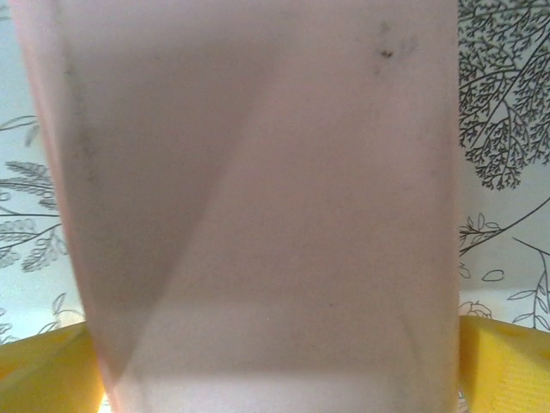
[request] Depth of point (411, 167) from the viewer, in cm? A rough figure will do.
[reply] Looks like 8 cm.
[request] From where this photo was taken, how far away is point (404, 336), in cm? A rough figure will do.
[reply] Somewhere near 9 cm.
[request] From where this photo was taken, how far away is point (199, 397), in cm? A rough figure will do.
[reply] Somewhere near 9 cm.
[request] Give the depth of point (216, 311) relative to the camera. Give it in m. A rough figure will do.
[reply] 0.08 m.
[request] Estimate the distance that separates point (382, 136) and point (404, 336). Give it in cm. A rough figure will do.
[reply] Just about 5 cm.
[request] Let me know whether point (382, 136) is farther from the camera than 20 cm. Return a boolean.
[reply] false
